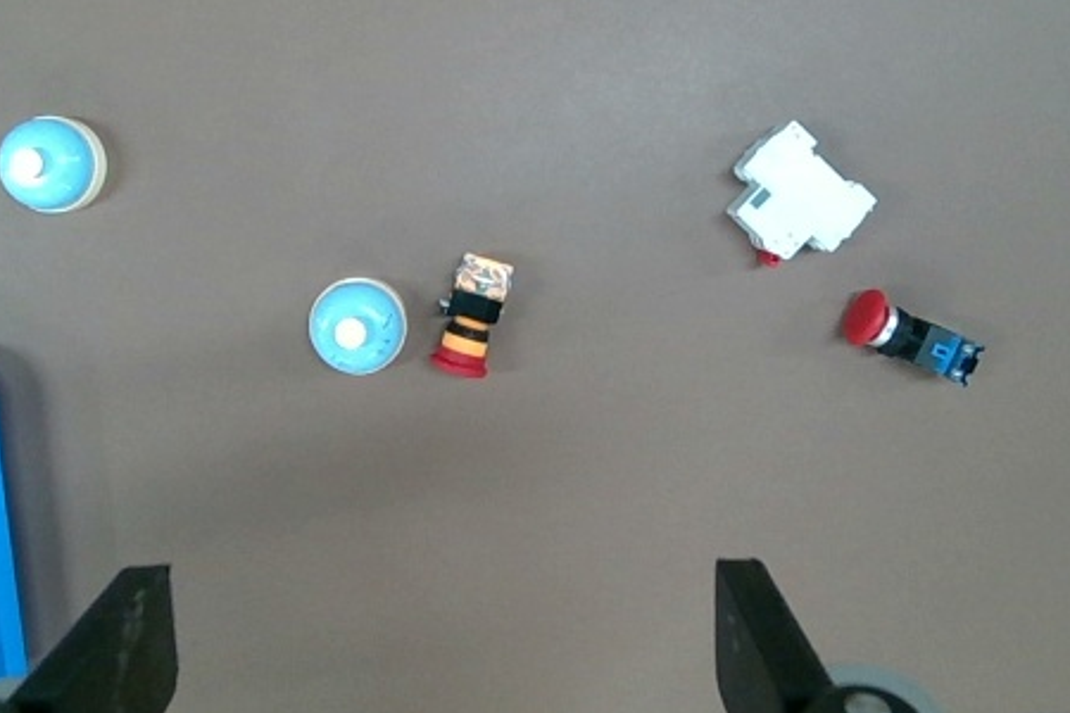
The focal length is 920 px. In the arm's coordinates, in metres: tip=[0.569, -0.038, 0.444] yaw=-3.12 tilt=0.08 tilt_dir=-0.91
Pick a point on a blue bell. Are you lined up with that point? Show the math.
Blue bell: at (360, 329)
Spot straight below the gripper: (515, 298)
Gap right in the image ≈ -0.095 m
Gap up in the image ≈ -0.014 m
Image right, in the arm's axes = (cos(yaw), sin(yaw)) = (cos(-3.12), sin(-3.12)) = (-1.000, -0.022)
Image up, in the arm's axes = (-sin(yaw), cos(yaw)) = (0.022, -1.000)
Move = gap right × image right + gap up × image up = -0.095 × (-1.000, -0.022) + (-0.014) × (0.022, -1.000) = (0.095, 0.016) m
Goal = tip + move = (0.569, -0.038) + (0.095, 0.016) = (0.664, -0.022) m
Length of the move = √(0.095² + 0.016²) = 0.096 m
Lined up (within 0.02 m)? 0.096 ≥ 0.02, so no
